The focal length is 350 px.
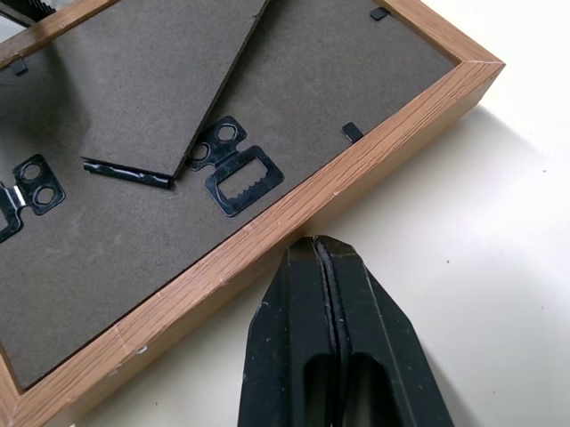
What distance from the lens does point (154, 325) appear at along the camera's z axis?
8.4 cm

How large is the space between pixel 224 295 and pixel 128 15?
0.113 meters

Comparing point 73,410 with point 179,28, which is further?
point 179,28

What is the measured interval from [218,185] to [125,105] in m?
0.045

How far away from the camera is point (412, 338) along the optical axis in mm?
61

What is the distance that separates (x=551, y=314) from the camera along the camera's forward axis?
10.0 cm

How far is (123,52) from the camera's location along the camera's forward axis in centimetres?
12.3

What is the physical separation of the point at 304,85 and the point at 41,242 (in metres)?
0.092

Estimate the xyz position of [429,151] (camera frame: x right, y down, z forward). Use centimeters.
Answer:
(5.4, -2.2, 12.5)

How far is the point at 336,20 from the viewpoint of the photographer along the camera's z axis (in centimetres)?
12.2

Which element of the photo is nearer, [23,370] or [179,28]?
[23,370]

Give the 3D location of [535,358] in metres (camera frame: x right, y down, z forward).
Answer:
(0.071, 0.041, 0.096)

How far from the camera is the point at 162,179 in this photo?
10.2 cm

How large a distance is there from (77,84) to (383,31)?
107 mm

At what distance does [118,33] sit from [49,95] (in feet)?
0.111

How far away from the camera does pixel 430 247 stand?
111 mm

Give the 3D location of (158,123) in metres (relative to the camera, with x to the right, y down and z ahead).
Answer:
(-0.038, -0.028, 0.109)

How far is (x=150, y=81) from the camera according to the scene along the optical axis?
0.116m

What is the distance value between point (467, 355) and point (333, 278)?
0.188 feet

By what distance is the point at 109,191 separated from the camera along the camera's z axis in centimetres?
10.4
